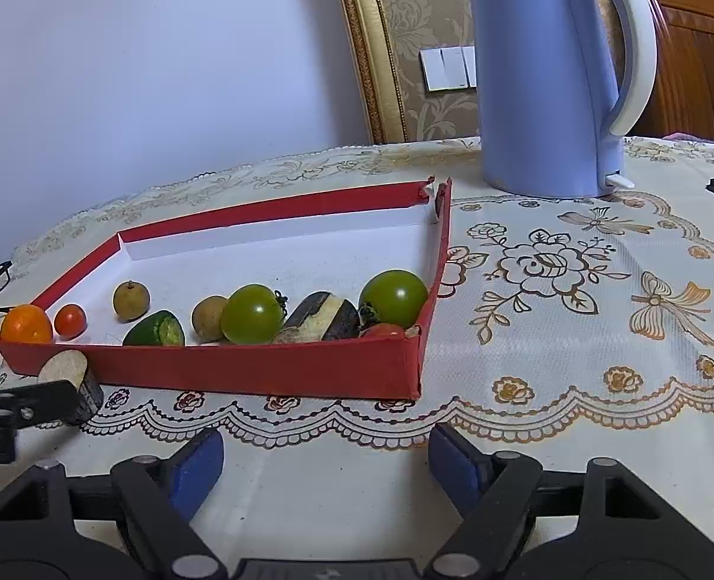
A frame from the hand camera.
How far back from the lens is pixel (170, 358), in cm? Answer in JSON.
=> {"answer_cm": 19.9}
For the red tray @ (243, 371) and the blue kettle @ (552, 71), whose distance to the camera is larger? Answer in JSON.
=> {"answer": "blue kettle"}
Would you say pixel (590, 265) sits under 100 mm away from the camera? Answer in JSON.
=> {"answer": false}
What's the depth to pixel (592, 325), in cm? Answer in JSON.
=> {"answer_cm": 20.4}
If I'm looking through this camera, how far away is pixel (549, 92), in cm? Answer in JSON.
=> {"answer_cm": 32.1}
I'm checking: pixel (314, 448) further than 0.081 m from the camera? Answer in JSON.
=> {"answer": true}
